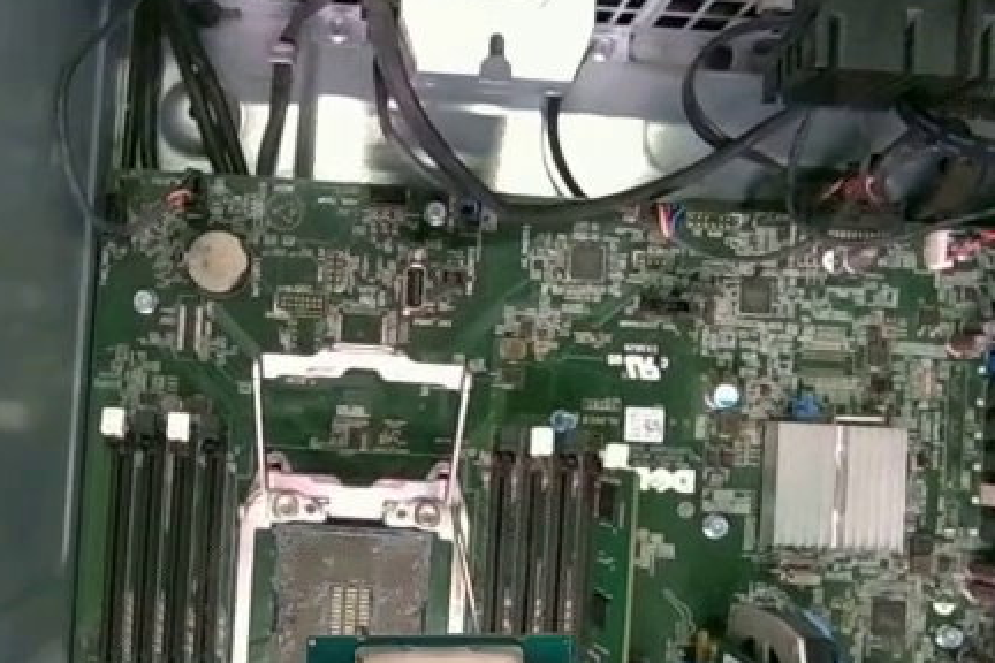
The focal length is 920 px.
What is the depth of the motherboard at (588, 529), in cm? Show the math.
Actual size ≈ 30.0 cm
Opposite edges: (84, 505), (977, 549)
Apparent size = √((977 - 84)² + (549 - 505)²) = 894 px
Depth = focal length · actual size / apparent size = 920 · 30.0 / 894 = 30.9 cm
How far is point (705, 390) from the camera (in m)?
0.307
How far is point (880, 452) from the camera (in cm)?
29.7
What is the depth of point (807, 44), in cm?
23.9
